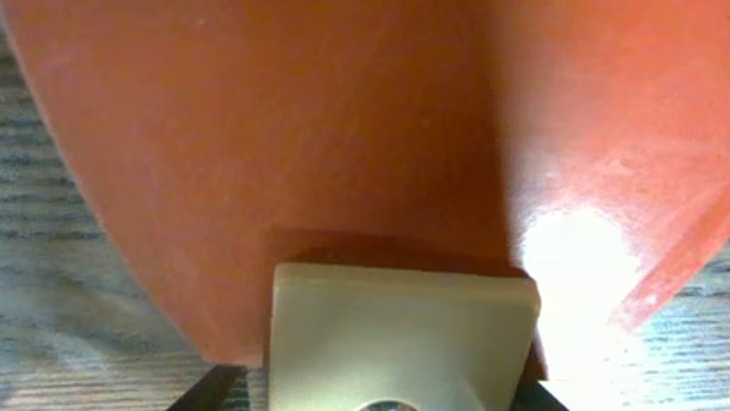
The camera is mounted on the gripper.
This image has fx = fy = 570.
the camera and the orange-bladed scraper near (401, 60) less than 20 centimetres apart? Yes
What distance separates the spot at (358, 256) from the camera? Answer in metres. 0.084 metres
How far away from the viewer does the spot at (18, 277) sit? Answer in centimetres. 8.6 centimetres
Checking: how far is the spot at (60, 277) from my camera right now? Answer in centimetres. 8.7 centimetres
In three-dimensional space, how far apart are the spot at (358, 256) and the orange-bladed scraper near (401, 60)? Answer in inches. 1.1 inches
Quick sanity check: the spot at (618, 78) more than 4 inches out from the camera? No
